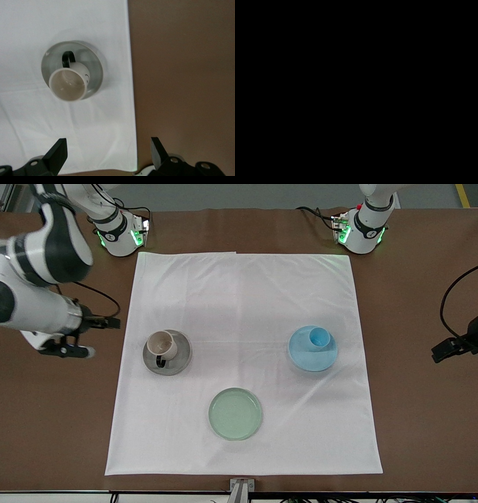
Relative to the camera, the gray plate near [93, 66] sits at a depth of 422 millimeters.
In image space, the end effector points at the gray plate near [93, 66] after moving up.
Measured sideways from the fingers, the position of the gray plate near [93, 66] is 60 millimeters left.
